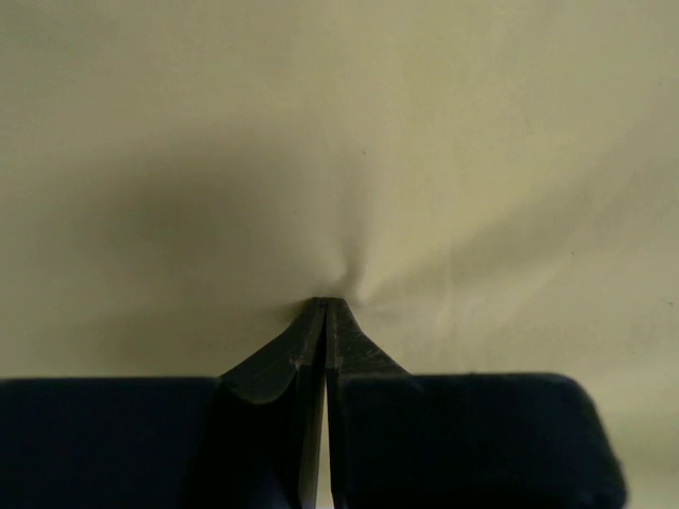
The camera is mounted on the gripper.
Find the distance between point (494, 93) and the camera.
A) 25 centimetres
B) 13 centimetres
B
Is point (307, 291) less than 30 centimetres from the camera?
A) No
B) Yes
B
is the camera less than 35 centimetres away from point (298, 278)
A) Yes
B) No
A
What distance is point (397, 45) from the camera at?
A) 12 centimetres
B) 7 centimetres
A
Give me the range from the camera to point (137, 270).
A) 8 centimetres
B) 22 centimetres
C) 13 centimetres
C
